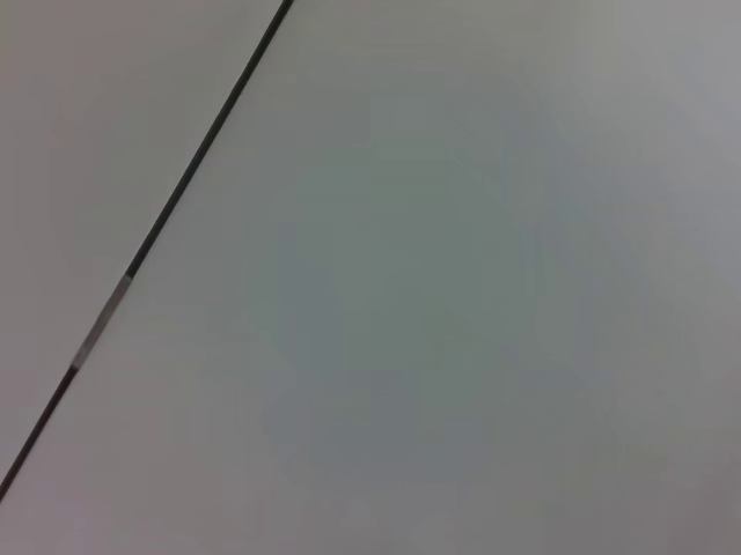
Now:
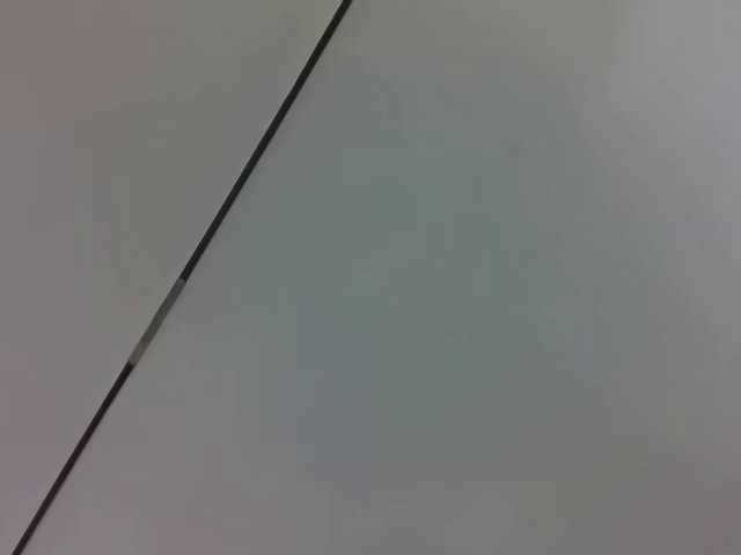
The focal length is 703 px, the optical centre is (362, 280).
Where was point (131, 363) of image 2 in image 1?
[75, 366]
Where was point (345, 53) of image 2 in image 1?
[295, 40]
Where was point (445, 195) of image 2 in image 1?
[401, 186]
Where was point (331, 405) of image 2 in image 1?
[288, 403]
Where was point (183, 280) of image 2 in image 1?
[129, 277]
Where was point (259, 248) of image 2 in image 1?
[209, 243]
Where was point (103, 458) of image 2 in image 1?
[48, 465]
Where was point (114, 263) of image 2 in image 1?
[54, 261]
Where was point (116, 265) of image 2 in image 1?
[57, 263]
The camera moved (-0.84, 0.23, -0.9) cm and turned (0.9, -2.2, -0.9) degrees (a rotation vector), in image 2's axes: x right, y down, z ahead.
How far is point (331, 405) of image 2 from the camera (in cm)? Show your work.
In image 1: (288, 403)
Lens distortion: small
Corrected for the turn = (288, 403) rotated by (-0.9, 2.2, 0.9) degrees = (313, 413)
Disparity in x = 313 - 331 = -18 px
Pixels from centre = 313 - 362 = -49 px
Depth = (focal length * move right - pixels from centre * move ahead) / disparity = (703 * (-0.84) - (-49) * (-0.9)) / (-18) = (-590.52 - 44.1) / (-18) = -634.62 / (-18) = 35.3 cm
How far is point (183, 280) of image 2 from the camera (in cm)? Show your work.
In image 1: (129, 277)
Lens distortion: small
Corrected for the turn = (129, 277) rotated by (-0.9, 2.2, 0.9) degrees = (159, 285)
Disparity in x = 159 - 183 = -24 px
Pixels from centre = 159 - 362 = -203 px
Depth = (focal length * move right - pixels from centre * move ahead) / disparity = (703 * (-0.84) - (-203) * (-0.9)) / (-24) = (-590.52 - 182.7) / (-24) = -773.22 / (-24) = 32.2 cm
